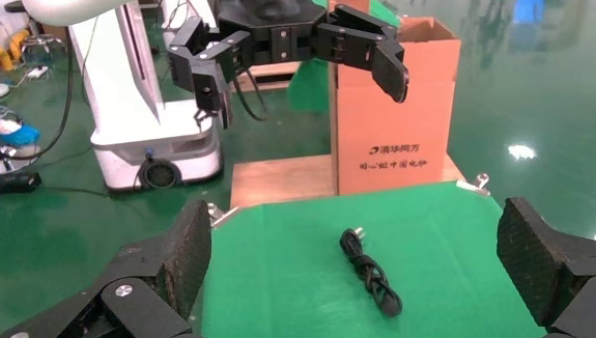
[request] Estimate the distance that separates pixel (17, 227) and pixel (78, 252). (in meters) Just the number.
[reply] 0.35
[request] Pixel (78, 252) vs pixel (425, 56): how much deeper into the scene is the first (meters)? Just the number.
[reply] 0.48
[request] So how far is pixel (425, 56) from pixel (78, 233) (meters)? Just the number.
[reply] 1.41
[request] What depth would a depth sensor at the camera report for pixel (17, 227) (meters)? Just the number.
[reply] 1.82
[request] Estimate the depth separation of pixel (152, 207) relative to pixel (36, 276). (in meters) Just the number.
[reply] 0.28
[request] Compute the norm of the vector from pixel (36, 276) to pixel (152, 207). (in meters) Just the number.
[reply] 0.47
